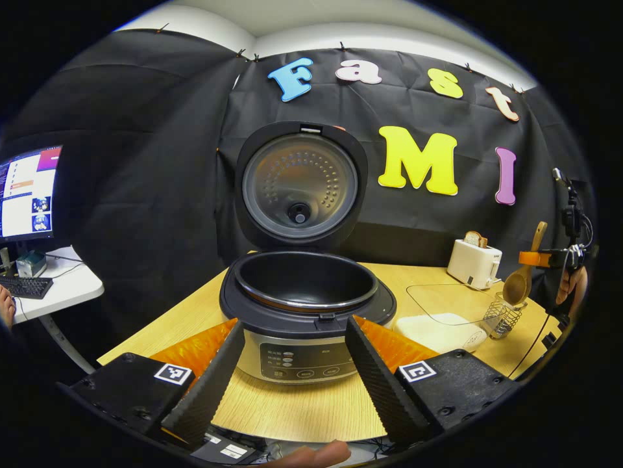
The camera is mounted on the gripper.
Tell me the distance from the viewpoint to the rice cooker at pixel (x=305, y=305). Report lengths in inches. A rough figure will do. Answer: around 7 inches
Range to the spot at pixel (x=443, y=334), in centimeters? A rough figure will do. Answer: around 26 centimeters
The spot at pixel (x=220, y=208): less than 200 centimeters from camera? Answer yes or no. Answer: yes
